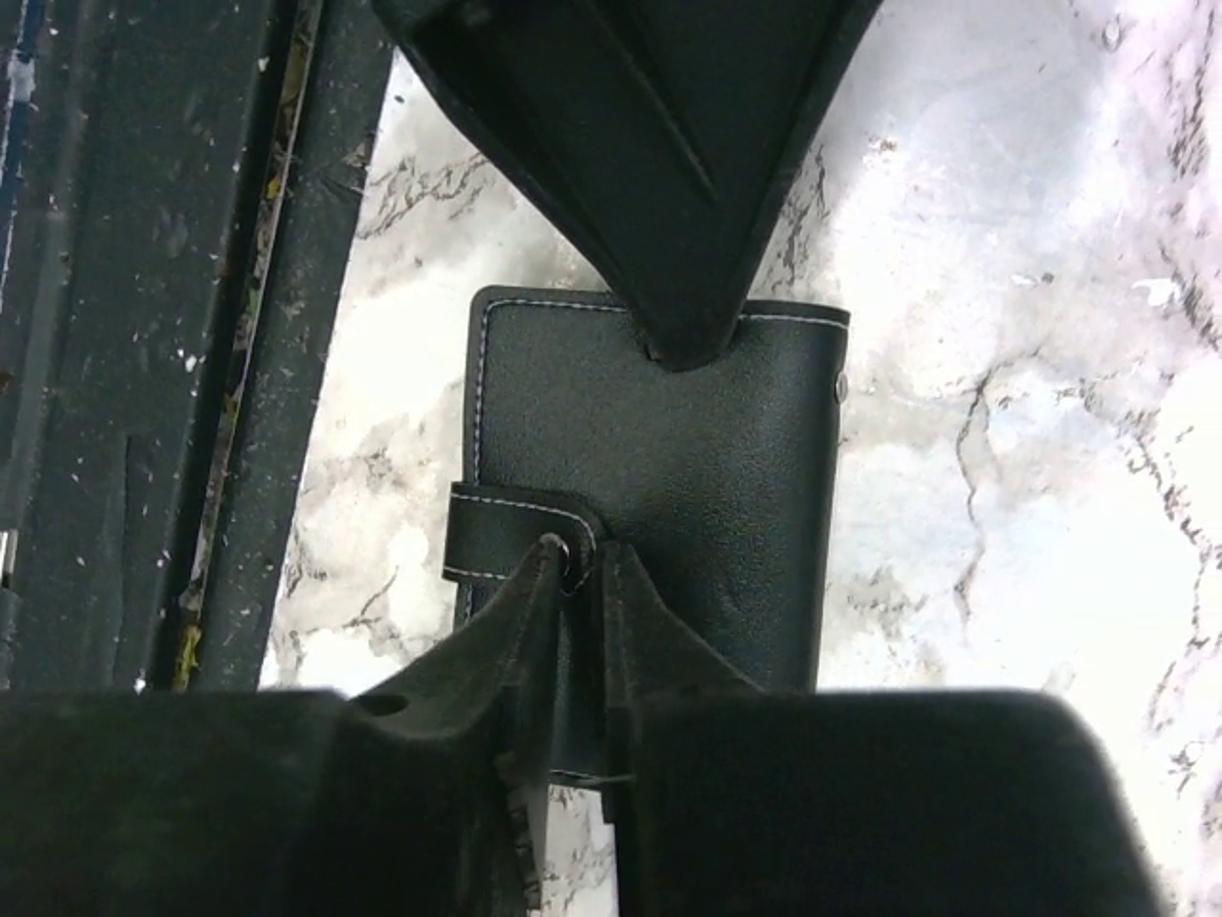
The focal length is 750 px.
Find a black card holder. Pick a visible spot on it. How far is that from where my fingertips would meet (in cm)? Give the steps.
Where the fingertips would meet: at (587, 562), depth ≈ 14.9 cm
Black card holder: at (701, 467), depth ≈ 14.7 cm
Forward = object depth - fingertip depth = 14.7 - 14.9 = -0.2 cm
Right of the fingertips ≈ 2.2 cm
Down from the fingertips ≈ -1.9 cm
Straight-line distance = sqrt(forward^2 + right^2 + down^2) = sqrt((-0.2)^2 + 2.2^2 + (-1.9)^2) = 2.9 cm
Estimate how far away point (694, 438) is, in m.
0.15
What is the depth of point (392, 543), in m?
0.18
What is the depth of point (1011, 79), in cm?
15.4
